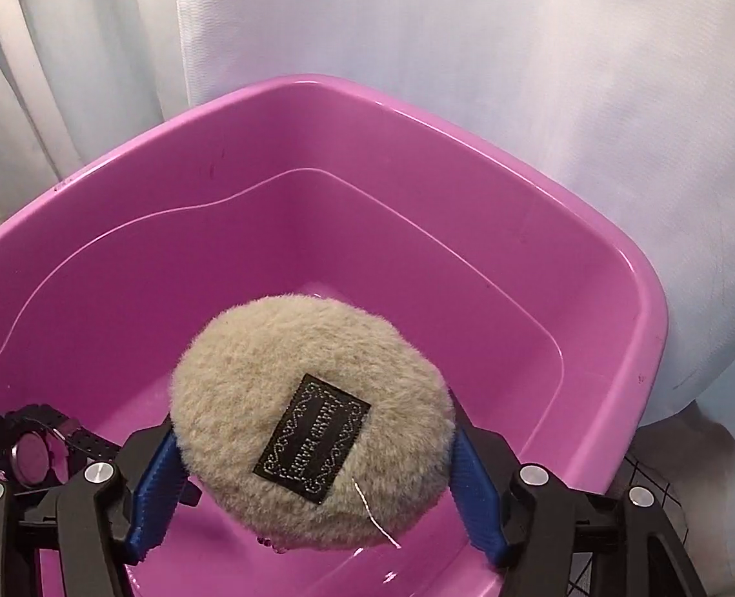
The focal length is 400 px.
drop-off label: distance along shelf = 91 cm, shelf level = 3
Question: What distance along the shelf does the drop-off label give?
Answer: 91 cm

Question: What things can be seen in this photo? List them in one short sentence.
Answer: There is a fluffy beige item with a black label, a pink tub, a black watch-like item, pale hanging fabric and the gripper's fingers.

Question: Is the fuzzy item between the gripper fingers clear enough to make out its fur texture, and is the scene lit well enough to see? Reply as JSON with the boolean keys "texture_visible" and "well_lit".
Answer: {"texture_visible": true, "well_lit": true}

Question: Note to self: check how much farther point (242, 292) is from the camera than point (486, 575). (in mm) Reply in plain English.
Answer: Close to 209 millimetres.

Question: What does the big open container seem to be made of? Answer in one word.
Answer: Plastic

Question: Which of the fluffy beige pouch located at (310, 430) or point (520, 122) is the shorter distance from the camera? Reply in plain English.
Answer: The fluffy beige pouch located at (310, 430) is closest.

